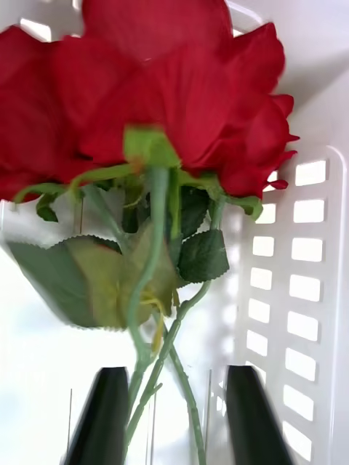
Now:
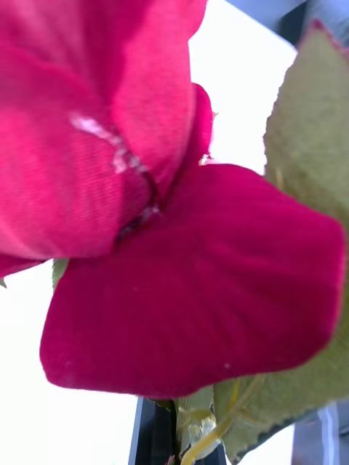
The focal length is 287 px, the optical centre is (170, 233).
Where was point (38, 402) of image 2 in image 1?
[27, 387]
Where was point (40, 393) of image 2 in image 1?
[29, 376]
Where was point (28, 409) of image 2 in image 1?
[14, 395]
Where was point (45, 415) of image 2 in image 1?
[36, 406]
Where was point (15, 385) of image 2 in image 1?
out of view
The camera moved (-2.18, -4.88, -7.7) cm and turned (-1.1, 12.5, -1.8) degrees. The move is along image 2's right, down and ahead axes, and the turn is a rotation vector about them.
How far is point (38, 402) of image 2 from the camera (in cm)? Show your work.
Match in image 1: (27, 387)
Lens distortion: small
Without the rotation = (27, 387) rotated by (1.1, -12.5, 1.8) degrees = (-66, 396)
Parallax in x = -66 − 38 = -104 px
Pixels from centre = -66 − 170 = -236 px
Depth = (focal length × move right − pixels from centre × move ahead) / parallax = (287 × (-2.18) − (-236) × (-7.7)) / (-104) = (-625.66 − 1817.2) / (-104) = -2442.86 / (-104) = 23.5 cm
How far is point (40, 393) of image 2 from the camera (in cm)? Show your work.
Match in image 1: (29, 376)
Lens distortion: small
Without the rotation = (29, 376) rotated by (1.1, -12.5, 1.8) degrees = (-63, 384)
Parallax in x = -63 − 40 = -103 px
Pixels from centre = -63 − 170 = -233 px
Depth = (focal length × move right − pixels from centre × move ahead) / parallax = (287 × (-2.18) − (-233) × (-7.7)) / (-103) = (-625.66 − 1794.1) / (-103) = -2419.76 / (-103) = 23.5 cm
